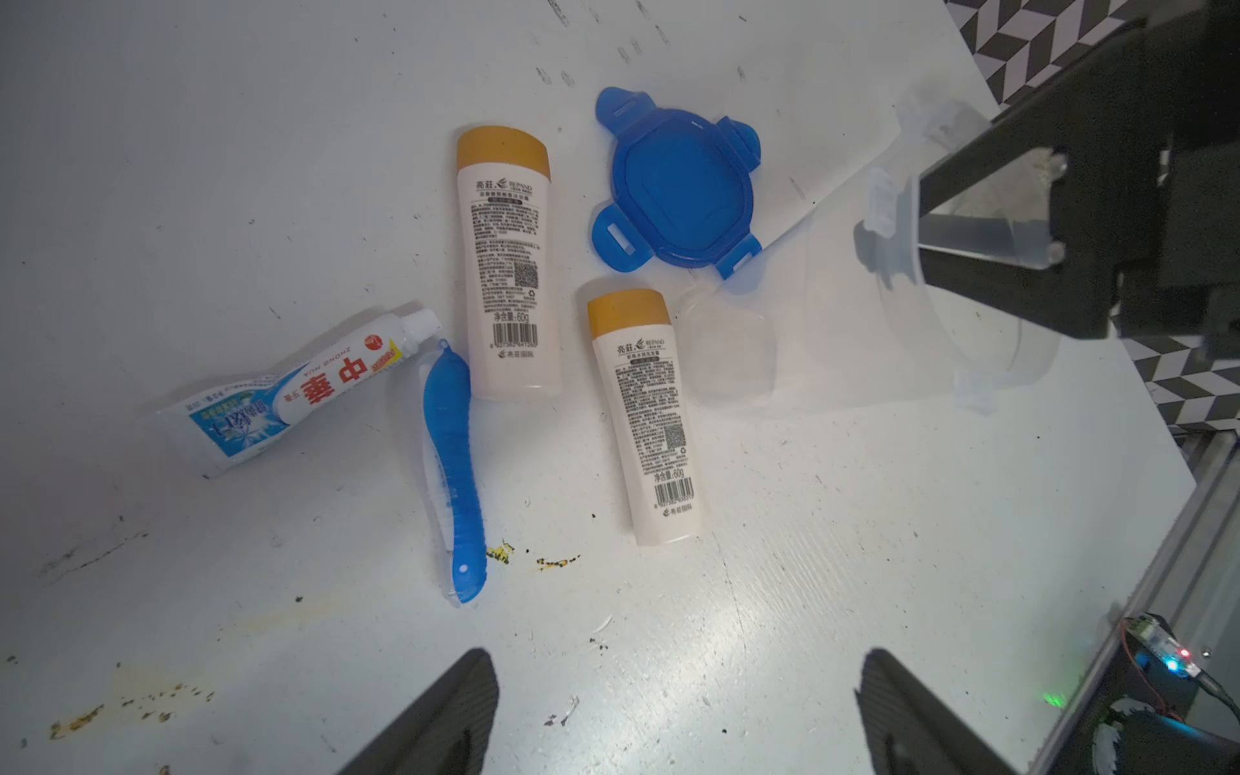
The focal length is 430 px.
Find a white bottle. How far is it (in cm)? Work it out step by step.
Position in the image: (501, 157)
Opposite edges: (500, 126), (516, 399)
Span in pixels = √((516 - 500)² + (399 - 126)²) = 273 px
Real span ≈ 12.0 cm
Depth = focal length × real span / span in pixels = 430 × 12.0 / 273 = 18.9 cm
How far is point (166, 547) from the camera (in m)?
0.167
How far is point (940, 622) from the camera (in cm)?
28.0
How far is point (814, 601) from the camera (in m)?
0.253
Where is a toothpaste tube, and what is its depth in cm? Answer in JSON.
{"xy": [221, 426], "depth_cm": 16.9}
